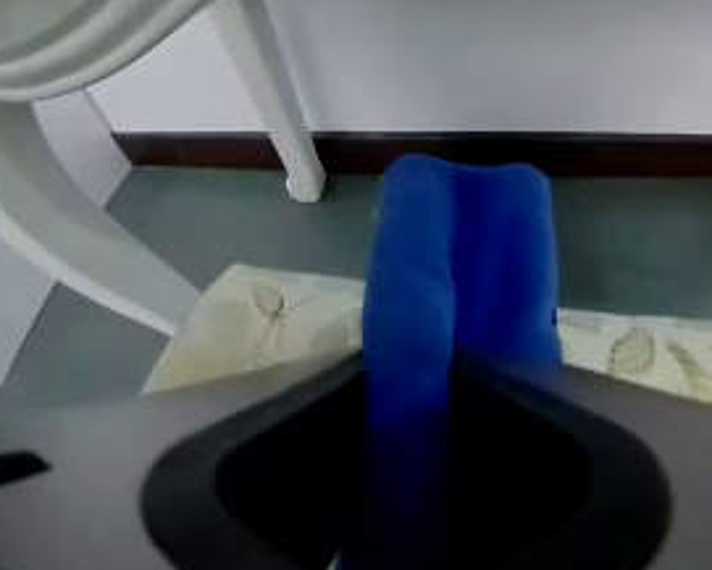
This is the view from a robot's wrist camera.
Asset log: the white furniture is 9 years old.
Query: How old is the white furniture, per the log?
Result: The log says it is 9 years old.
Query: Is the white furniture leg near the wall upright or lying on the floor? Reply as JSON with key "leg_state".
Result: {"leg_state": "upright"}
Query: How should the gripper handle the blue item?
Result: Hold it with a gentle, steady grip, since it looks soft and could slip or deform.
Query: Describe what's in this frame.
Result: A wrist-camera view of a dark gripper at a soft blue item, with a pale leaf-patterned surface, white curved furniture, a grey-green floor and a light wall with a dark baseboard behind.
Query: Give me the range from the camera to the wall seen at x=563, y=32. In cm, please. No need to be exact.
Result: Approximately 42 cm.
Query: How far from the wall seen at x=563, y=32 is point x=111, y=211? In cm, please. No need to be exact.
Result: I'd say 99 cm.
